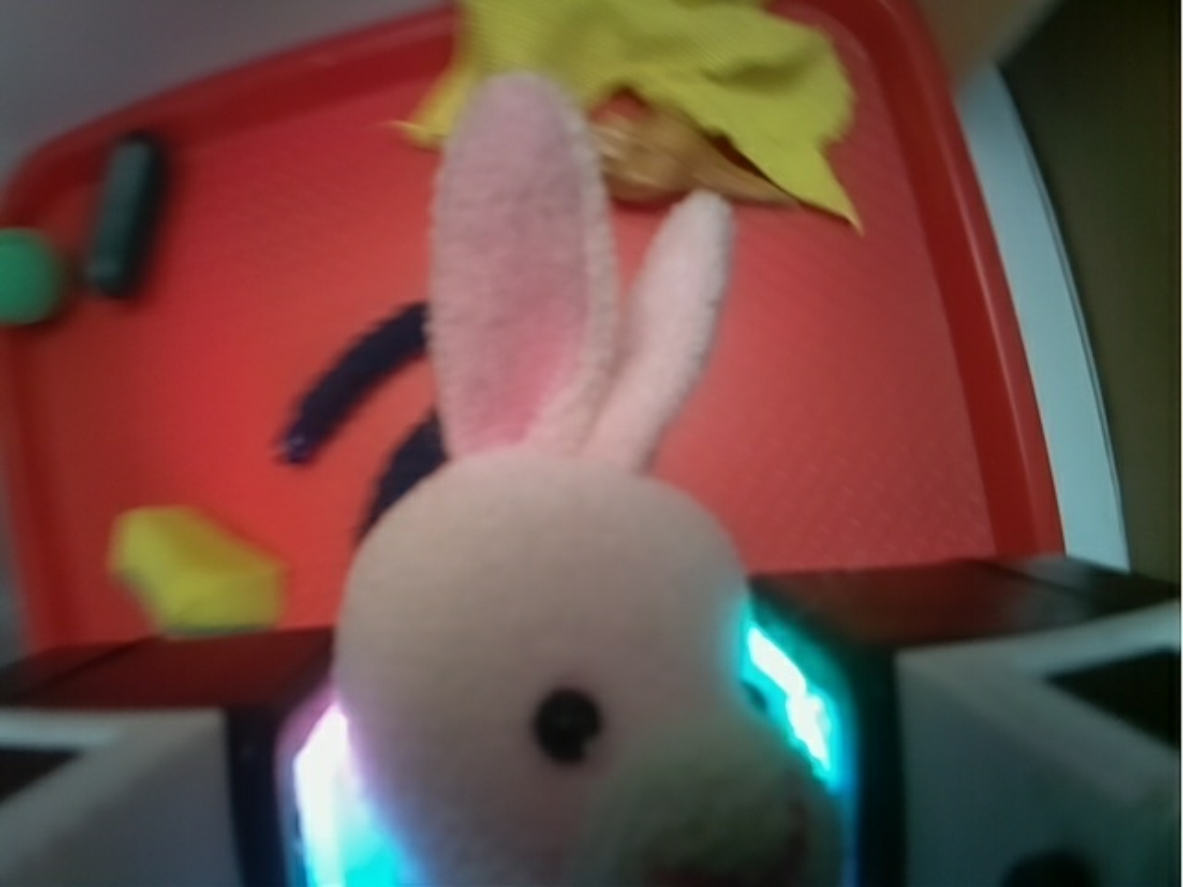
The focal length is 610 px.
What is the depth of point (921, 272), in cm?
22.2
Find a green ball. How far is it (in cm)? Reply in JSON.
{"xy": [30, 267], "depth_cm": 22.9}
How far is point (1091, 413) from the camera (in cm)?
22.2
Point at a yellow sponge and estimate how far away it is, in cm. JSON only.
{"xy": [198, 581], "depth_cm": 21.0}
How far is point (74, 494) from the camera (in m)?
0.247
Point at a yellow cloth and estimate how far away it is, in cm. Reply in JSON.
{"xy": [758, 78], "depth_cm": 21.8}
